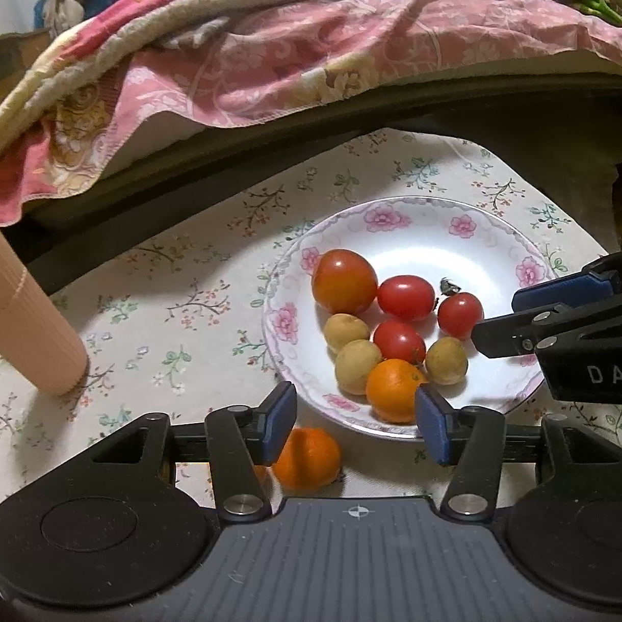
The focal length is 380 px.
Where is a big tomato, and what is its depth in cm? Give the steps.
Location: (343, 281)
Edge pixels: (312, 279), (378, 284)
Size in pixels = sqrt((378 - 312)**2 + (284 - 279)**2) = 66 px
Physical size ~ 4.0 cm
Depth = focal length * physical size / size in pixels = 380 * 4.0 / 66 = 23.0 cm
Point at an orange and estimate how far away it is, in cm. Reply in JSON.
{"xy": [305, 459], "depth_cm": 16.9}
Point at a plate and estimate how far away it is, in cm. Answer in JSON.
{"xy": [410, 214], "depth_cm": 27.9}
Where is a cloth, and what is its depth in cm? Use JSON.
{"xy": [155, 316], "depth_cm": 27.3}
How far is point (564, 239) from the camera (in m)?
0.283
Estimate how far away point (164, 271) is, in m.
0.305
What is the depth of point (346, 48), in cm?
27.6
